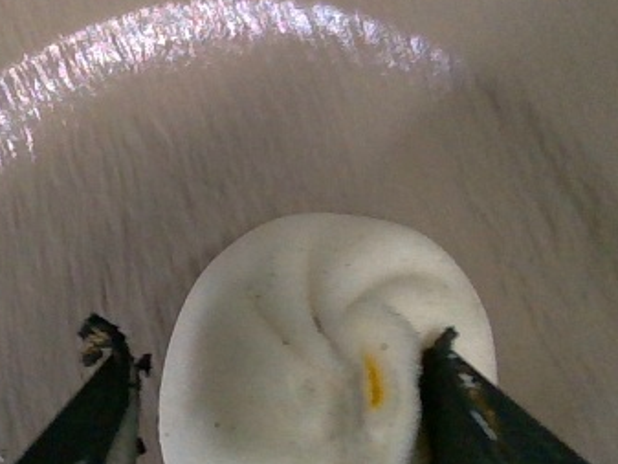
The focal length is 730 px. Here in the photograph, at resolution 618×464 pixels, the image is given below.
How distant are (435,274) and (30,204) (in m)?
0.093

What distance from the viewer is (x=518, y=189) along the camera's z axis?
0.427 ft

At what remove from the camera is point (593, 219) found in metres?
0.123

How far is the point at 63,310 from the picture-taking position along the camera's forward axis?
148mm

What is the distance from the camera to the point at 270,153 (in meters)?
0.148

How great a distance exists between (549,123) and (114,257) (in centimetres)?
8.6

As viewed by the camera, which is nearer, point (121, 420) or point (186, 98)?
point (121, 420)

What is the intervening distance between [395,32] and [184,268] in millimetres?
61

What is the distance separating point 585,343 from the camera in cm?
12.1

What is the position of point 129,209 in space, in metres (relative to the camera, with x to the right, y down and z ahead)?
(-0.038, -0.005, 0.152)

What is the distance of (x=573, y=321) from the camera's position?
12.3 centimetres

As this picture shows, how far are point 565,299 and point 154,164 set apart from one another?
0.083 meters

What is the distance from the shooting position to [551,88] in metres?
0.128

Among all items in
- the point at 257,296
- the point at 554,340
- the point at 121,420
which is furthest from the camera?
the point at 554,340

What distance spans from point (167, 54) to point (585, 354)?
0.098m

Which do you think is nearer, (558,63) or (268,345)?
(268,345)

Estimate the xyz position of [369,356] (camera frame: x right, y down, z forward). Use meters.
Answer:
(0.007, 0.016, 0.095)

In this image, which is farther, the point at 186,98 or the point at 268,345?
the point at 186,98

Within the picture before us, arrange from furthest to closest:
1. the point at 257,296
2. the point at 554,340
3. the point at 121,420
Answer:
the point at 554,340 > the point at 257,296 > the point at 121,420

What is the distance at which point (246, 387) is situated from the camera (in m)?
0.098

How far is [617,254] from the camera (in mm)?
120

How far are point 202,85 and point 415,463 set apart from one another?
9.1cm

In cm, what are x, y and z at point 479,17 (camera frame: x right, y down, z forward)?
(3.0, -3.8, 13.3)
